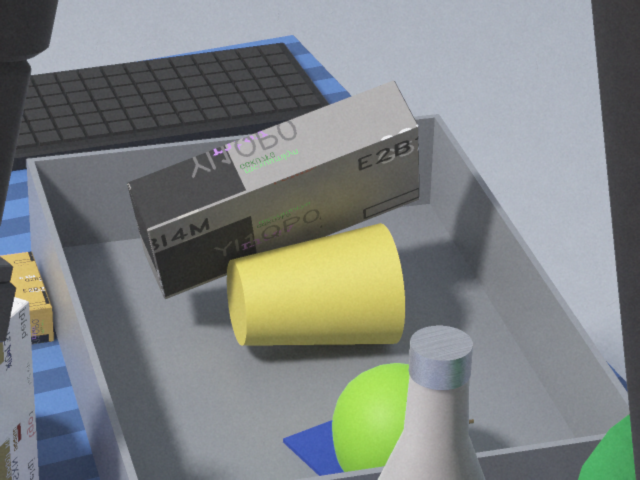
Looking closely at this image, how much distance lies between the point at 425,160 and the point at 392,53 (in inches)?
68.83

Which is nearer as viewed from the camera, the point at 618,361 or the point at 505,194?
the point at 618,361

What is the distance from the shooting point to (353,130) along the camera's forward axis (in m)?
1.375

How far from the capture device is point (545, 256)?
2820 millimetres

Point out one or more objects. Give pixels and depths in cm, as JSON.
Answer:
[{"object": "keyboard", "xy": [163, 101], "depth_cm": 170.8}, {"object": "cup", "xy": [320, 292], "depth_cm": 139.0}]

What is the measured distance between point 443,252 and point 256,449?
0.886 feet

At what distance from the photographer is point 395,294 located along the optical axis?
4.582 ft

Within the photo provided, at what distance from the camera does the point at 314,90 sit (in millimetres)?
1736

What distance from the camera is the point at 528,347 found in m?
1.428

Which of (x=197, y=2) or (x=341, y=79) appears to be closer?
(x=341, y=79)

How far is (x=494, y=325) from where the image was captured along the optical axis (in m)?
1.469

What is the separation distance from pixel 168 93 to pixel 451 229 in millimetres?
287

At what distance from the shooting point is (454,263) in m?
1.536

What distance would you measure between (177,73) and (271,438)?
48.6 cm

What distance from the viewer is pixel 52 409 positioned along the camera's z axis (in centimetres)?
137.9

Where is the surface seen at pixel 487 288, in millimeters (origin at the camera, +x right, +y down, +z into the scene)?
(115, 33, 1498)

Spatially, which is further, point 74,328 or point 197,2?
point 197,2

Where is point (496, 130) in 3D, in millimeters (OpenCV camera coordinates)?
(253, -157, 3114)
